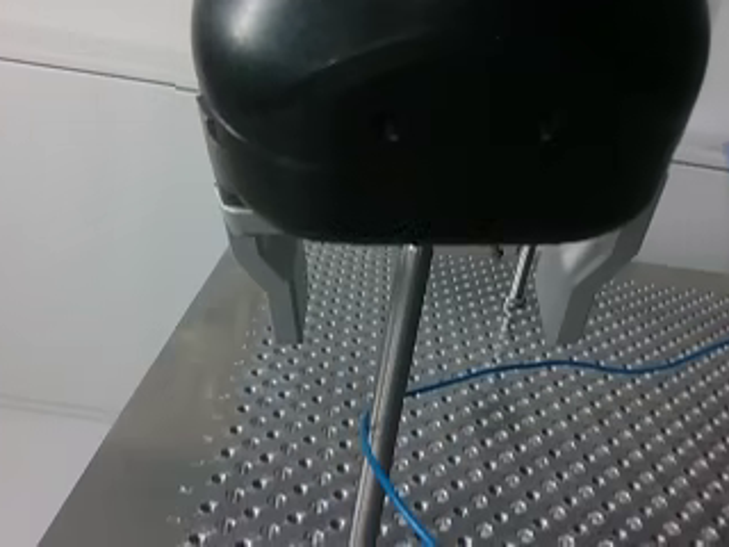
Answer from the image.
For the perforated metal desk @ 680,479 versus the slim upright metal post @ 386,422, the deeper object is the perforated metal desk.
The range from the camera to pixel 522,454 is 0.39 m.
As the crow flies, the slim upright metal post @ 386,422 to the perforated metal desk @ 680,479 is 0.23 m.
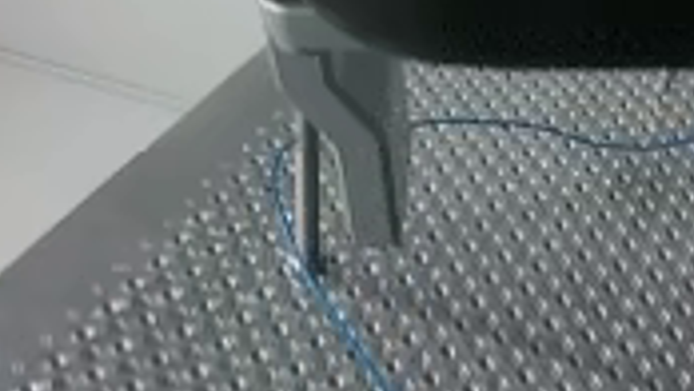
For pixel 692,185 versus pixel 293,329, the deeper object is pixel 692,185.
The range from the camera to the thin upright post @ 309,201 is 0.61 m.
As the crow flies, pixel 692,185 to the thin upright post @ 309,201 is 0.24 m.
